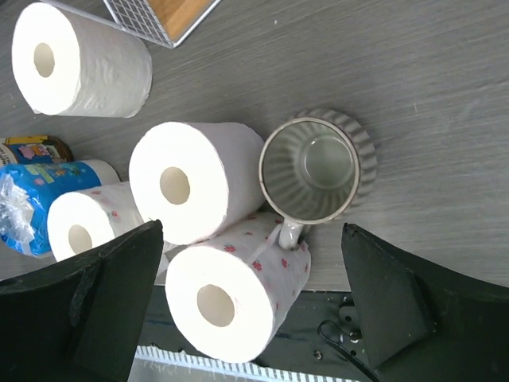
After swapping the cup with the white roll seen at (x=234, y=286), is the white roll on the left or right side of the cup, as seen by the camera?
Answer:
Right
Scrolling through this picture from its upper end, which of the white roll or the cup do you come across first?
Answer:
The cup
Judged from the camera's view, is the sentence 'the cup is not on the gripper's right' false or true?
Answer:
False
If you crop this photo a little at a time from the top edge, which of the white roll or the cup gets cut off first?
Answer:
The cup
